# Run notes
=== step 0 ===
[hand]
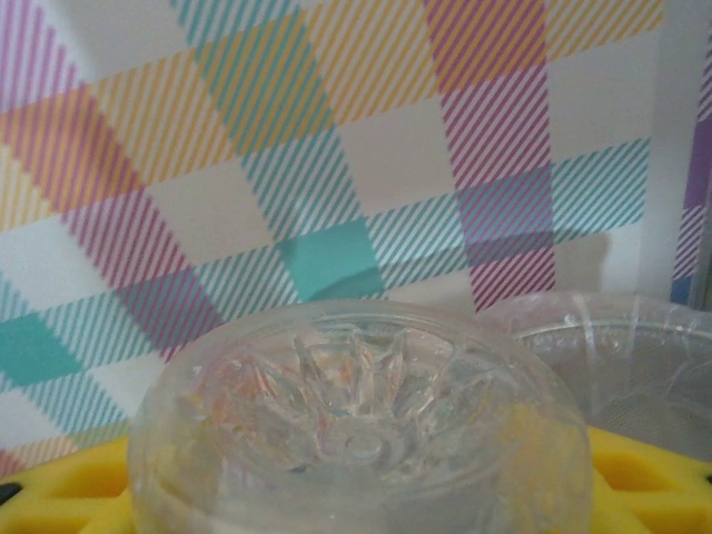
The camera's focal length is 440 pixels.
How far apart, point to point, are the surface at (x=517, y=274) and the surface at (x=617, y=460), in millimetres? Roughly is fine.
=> 407 millimetres.
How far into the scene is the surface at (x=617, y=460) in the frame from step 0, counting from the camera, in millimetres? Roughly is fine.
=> 69 millimetres.
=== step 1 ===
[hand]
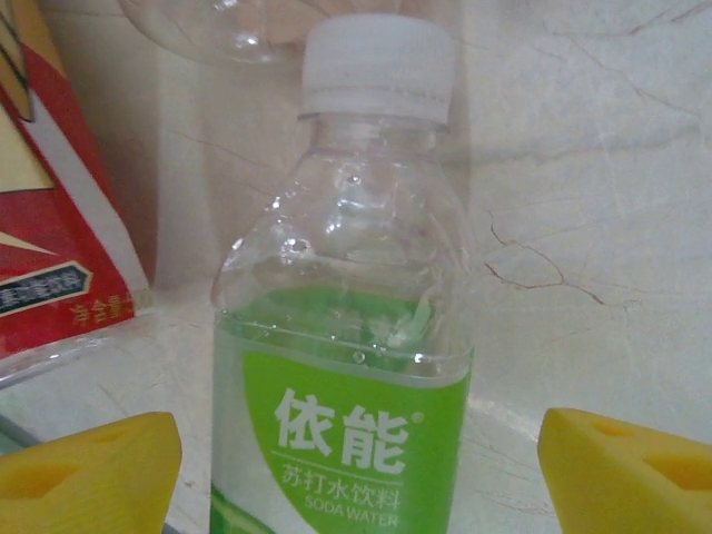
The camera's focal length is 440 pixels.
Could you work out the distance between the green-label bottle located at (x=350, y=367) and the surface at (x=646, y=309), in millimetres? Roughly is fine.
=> 86 millimetres.
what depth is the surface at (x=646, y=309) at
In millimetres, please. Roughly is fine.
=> 114 millimetres.
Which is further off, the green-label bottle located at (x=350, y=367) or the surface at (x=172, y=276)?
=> The surface at (x=172, y=276).
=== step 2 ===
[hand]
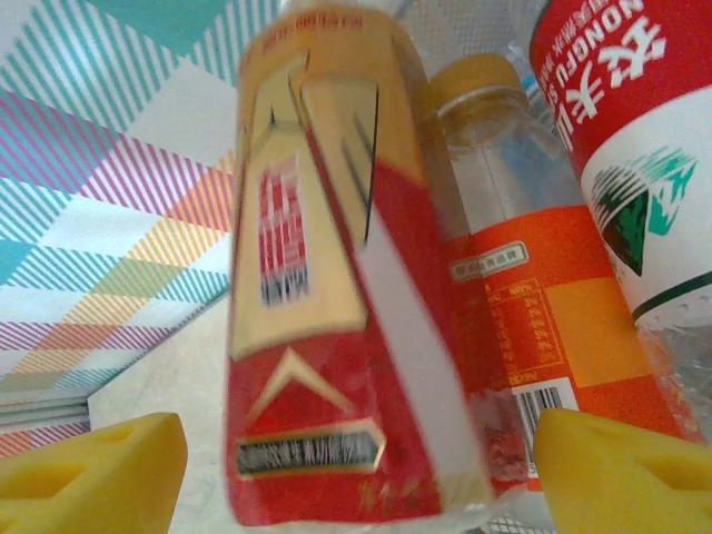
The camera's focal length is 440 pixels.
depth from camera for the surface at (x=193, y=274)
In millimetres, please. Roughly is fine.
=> 594 millimetres.
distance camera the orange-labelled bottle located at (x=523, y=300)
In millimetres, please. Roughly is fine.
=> 126 millimetres.
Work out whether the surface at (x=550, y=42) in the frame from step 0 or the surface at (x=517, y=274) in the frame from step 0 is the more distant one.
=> The surface at (x=517, y=274) in the frame from step 0.
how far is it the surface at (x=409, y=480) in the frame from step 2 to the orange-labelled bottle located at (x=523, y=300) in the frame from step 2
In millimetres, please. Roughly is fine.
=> 65 millimetres.
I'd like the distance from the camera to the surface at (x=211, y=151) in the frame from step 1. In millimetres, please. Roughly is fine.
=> 140 millimetres.
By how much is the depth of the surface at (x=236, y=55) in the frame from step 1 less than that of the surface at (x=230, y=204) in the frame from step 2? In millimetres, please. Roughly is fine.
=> 356 millimetres.
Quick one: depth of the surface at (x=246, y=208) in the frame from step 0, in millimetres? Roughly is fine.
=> 396 millimetres.
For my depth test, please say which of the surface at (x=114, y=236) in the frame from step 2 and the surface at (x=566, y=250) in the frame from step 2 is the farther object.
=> The surface at (x=114, y=236) in the frame from step 2.
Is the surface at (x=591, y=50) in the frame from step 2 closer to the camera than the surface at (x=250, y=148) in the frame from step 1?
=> Yes.
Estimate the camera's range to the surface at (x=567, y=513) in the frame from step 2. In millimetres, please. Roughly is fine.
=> 80 millimetres.
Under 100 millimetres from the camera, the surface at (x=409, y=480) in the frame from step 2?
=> Yes.
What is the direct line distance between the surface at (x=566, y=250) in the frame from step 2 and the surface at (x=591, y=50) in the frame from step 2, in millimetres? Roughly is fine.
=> 53 millimetres.
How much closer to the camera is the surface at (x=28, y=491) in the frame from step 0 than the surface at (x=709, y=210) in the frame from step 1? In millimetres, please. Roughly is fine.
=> 45 millimetres.
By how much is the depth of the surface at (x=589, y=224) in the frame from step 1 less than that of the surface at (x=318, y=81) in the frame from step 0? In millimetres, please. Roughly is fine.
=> 228 millimetres.
